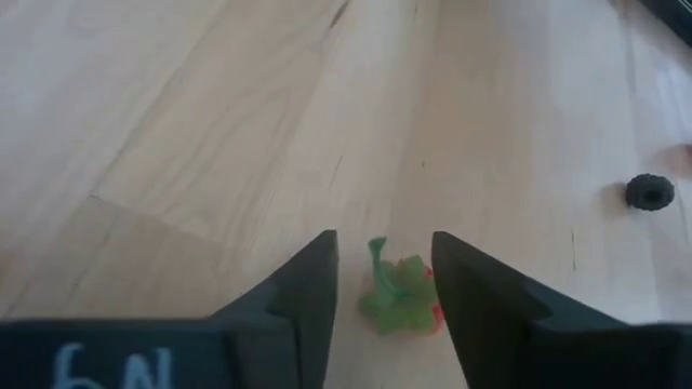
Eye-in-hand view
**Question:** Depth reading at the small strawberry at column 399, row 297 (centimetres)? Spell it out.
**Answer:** Twelve centimetres

